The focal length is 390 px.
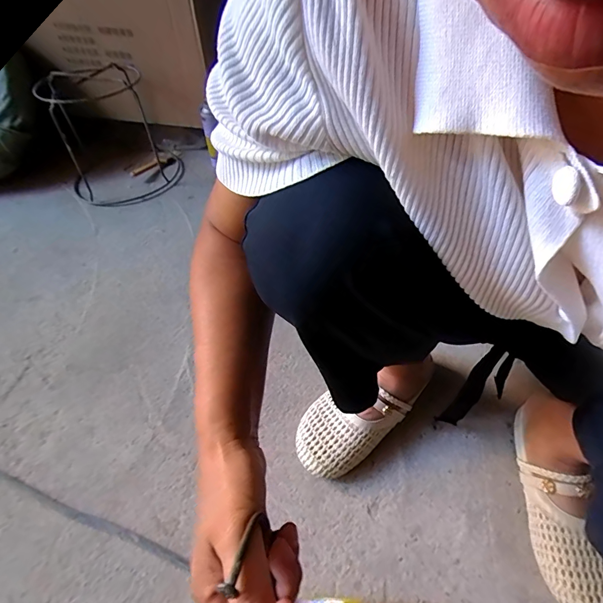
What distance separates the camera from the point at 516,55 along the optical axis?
139mm

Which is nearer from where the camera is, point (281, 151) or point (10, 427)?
point (281, 151)

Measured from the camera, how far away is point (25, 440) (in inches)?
22.48

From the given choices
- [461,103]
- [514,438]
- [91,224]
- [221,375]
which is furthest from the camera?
[91,224]

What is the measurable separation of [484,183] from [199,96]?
0.934m

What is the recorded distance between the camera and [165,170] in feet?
3.417

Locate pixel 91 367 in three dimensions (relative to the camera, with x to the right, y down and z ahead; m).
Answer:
(-0.354, 0.111, 0.660)

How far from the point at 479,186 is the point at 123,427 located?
0.588 m

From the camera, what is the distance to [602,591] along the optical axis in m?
0.415

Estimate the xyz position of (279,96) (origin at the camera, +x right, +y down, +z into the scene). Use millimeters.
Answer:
(-11, -102, 195)

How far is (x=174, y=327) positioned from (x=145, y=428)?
0.627ft

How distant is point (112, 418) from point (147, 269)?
0.332 m

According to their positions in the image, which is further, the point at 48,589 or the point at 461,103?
the point at 48,589

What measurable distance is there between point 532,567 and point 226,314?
0.472 meters

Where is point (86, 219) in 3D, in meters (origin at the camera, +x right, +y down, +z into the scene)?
(-0.502, -0.192, 0.914)

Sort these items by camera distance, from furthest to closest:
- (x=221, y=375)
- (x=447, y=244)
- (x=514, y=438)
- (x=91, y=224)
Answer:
1. (x=91, y=224)
2. (x=514, y=438)
3. (x=221, y=375)
4. (x=447, y=244)

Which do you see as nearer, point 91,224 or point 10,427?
point 10,427

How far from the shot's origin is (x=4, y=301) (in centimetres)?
73.8

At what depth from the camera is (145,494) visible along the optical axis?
525 millimetres

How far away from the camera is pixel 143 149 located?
1.221 meters

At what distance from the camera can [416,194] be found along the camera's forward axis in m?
0.185

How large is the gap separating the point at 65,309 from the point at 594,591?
2.864 feet

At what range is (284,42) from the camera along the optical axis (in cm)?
17.4
